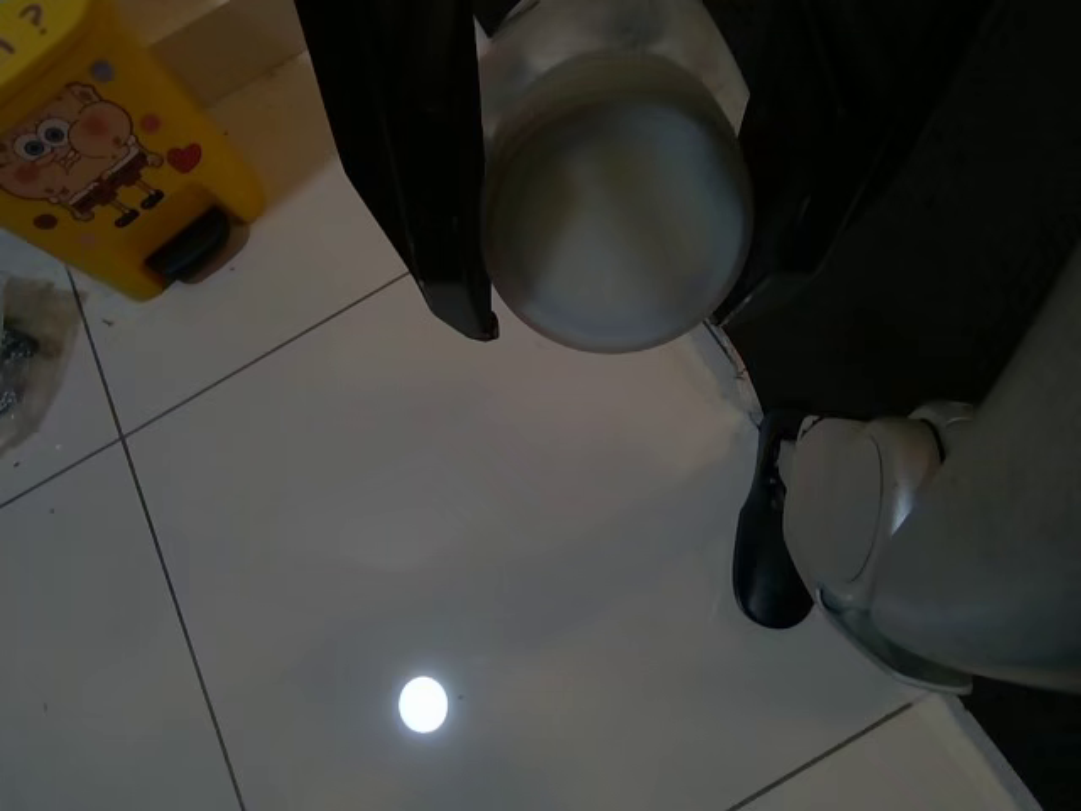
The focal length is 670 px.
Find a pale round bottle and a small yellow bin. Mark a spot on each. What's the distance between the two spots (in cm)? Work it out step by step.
Pale round bottle: pixel (617, 210), depth ≈ 8.6 cm
Small yellow bin: pixel (110, 142), depth ≈ 52.0 cm
Gap across the image ≈ 39.7 cm
Depth gap = 52.0 − 8.6 = 43.4 cm
Total distance = √(gap across the image² + depth gap²) = √(39.7² + 43.4²) = 58.8 cm
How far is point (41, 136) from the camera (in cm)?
47.8
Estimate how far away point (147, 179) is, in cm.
57.6
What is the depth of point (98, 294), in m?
0.706
